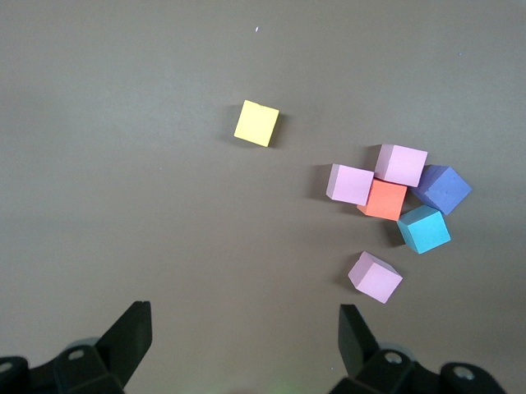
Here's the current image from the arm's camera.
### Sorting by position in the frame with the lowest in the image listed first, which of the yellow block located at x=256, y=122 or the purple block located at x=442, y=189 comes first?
the purple block

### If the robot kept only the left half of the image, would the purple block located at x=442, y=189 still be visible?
no

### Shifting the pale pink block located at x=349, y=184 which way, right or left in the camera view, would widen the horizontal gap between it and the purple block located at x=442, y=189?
left

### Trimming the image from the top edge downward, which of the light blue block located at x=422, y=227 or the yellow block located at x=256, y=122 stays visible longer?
the light blue block

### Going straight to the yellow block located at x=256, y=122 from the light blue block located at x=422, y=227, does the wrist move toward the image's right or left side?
left

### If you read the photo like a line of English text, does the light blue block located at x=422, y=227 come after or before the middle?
after

